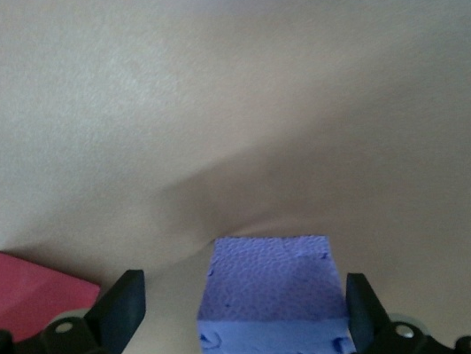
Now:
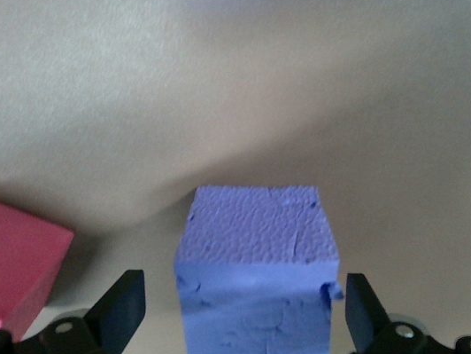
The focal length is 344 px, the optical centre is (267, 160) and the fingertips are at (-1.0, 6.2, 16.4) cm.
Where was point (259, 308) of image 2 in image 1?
out of view
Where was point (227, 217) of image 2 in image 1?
[245, 272]
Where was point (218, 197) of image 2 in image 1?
[235, 249]
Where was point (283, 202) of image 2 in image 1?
[296, 254]
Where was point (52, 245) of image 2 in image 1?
[80, 301]
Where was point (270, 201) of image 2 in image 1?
[284, 253]
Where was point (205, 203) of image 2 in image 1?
[224, 256]
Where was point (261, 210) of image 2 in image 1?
[276, 263]
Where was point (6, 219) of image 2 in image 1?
[39, 279]
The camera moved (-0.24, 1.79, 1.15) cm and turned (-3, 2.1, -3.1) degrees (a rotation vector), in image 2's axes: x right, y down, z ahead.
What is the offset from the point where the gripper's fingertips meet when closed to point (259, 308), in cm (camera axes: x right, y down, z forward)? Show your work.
In image 1: out of view, so can't triangulate
Estimated depth ≈ 12.9 cm
Right of the camera = (x - centre x) × depth / focal length = (259 - 267) × 12.9 / 344 = -0.3 cm
Down from the camera = (y - centre y) × depth / focal length = (308 - 160) × 12.9 / 344 = 5.5 cm
Offset = (right, down, depth) - fingertips = (-0.3, 5.5, 12.9) - (-1.0, 6.2, 16.4) = (0.7, -0.7, -3.5) cm
Would closing now pinch that exact spot? maybe
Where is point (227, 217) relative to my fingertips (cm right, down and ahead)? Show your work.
In image 1: (245, 272)
Lens distortion: small
Corrected for the turn = (245, 272) rotated by (3, -2.1, 3.1) degrees = (227, 251)
Shift in y = 251 - 217 = 34 px
Pixels from centre = 251 - 160 = 91 px
Depth = (focal length × move down - pixels from centre × move ahead) / shift = (344 × 1.79 - 91 × 1.15) / 34 = (615.76 - 104.65) / 34 = 511.11 / 34 = 15.0 cm
Right of the camera = (x - centre x) × depth / focal length = (227 - 267) × 15.0 / 344 = -1.7 cm
Down from the camera = (y - centre y) × depth / focal length = (217 - 160) × 15.0 / 344 = 2.5 cm
Offset = (right, down, depth) - fingertips = (-1.7, 2.5, 15.0) - (-1.0, 6.2, 16.4) = (-0.7, -3.7, -1.4) cm
Would closing now pinch that exact spot? no
